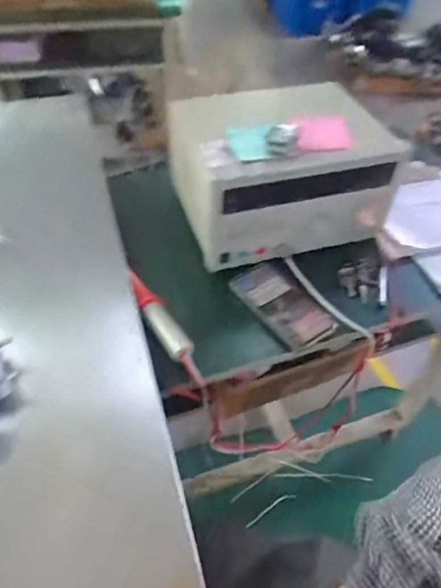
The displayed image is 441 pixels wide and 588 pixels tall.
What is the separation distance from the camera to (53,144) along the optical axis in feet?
4.291

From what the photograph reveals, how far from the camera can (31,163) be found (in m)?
1.357

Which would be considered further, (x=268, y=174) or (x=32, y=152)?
(x=32, y=152)

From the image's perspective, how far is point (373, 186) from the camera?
703 mm

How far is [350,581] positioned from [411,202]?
2.157 ft

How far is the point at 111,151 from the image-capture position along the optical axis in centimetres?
199.0

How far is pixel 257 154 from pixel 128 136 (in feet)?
4.775

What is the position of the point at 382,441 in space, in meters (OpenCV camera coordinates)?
(0.436, 0.398, 1.217)

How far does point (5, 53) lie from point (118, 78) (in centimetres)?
47.1

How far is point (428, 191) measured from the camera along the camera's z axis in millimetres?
846

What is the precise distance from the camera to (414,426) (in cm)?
121.7

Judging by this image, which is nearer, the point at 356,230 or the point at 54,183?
the point at 356,230

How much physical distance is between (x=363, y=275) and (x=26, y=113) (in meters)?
1.024

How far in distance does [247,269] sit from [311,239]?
11.9 cm

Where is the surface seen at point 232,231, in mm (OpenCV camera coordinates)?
(18, -95, 679)

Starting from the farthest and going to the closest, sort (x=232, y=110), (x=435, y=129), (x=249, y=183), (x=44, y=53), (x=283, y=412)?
(x=435, y=129)
(x=44, y=53)
(x=283, y=412)
(x=232, y=110)
(x=249, y=183)

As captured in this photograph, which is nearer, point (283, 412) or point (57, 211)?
point (283, 412)

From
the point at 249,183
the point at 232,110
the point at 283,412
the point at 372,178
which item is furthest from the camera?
the point at 283,412

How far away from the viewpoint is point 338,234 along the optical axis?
0.752 metres

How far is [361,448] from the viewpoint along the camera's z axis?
1.208 m

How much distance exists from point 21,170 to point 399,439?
134.3cm

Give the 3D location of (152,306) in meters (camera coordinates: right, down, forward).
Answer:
(-0.097, 0.018, 0.642)

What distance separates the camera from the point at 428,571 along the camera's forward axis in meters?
0.325
